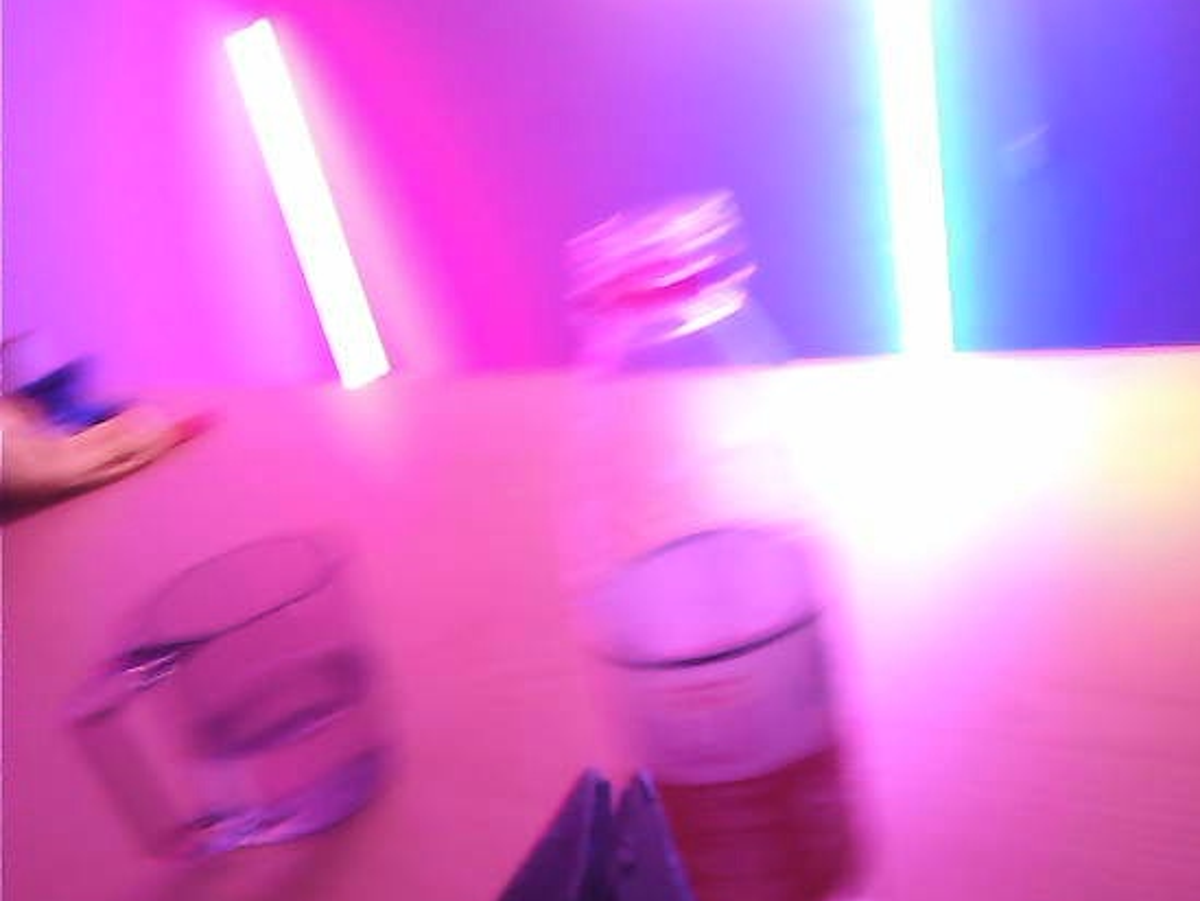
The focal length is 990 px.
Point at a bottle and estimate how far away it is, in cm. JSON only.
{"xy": [700, 606], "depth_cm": 23.4}
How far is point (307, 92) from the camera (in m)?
2.320
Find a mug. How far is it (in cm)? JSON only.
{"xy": [234, 698], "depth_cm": 36.4}
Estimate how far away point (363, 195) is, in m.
2.380
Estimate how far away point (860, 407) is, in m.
0.698
